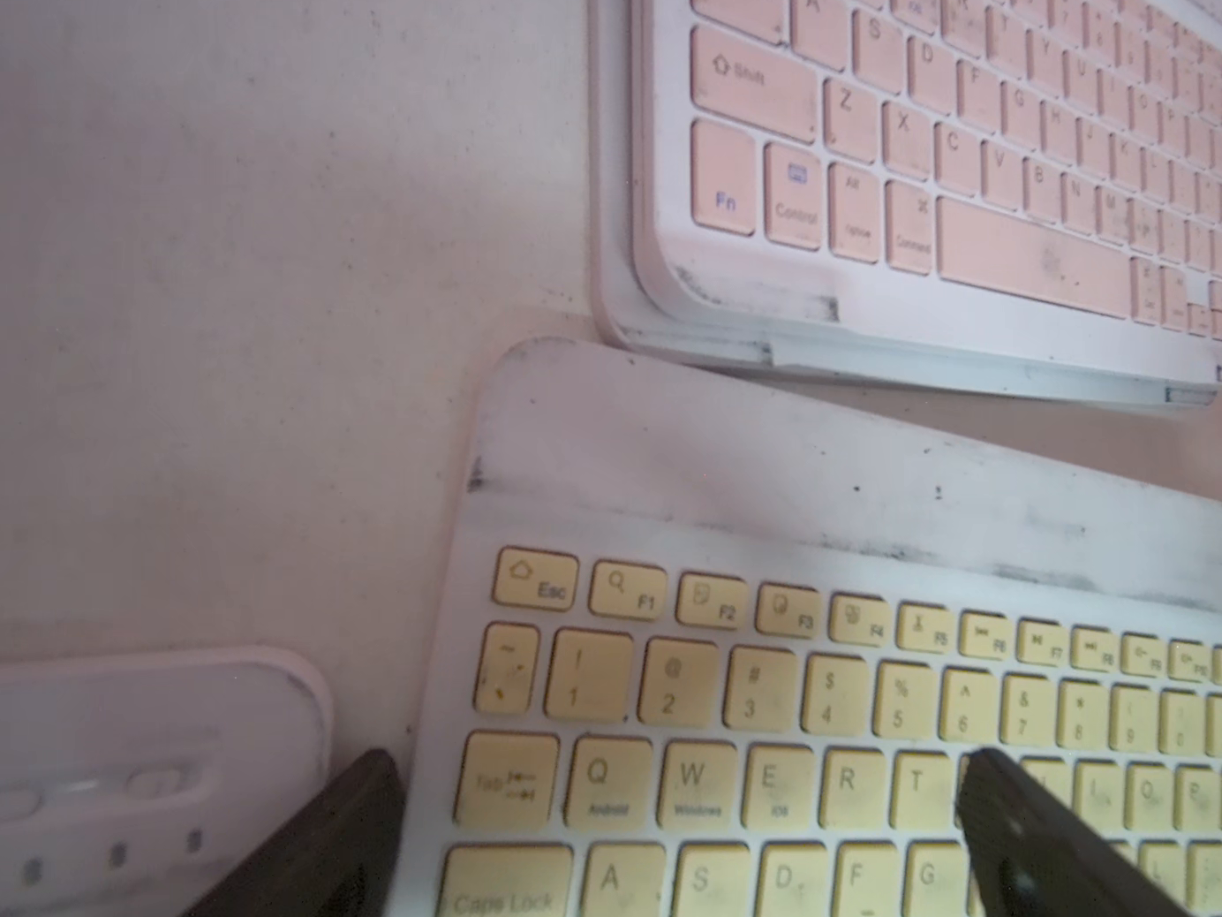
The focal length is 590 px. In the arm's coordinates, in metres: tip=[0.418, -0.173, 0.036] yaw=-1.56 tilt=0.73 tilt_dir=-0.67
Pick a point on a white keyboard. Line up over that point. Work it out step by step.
White keyboard: at (769, 594)
Where the gripper would land: (651, 761)
Error right in the picture ≈ 0.024 m
Error up in the picture ≈ 0.026 m
Picture right, in the arm's axes = (cos(yaw), sin(yaw)) = (cos(-1.56), sin(-1.56)) = (0.011, -1.000)
Picture up, in the arm's axes = (-sin(yaw), cos(yaw)) = (1.000, 0.011)
Move = error right × picture right + error up × picture up = 0.024 × (0.011, -1.000) + 0.026 × (1.000, 0.011) = (0.026, -0.024) m
New position = tip + move = (0.418, -0.173) + (0.026, -0.024) = (0.444, -0.197) m
Distance to move = √(0.026² + (-0.024)²) = 0.035 m
Lined up already (within 0.02 m)? 0.035 ≥ 0.02, so no
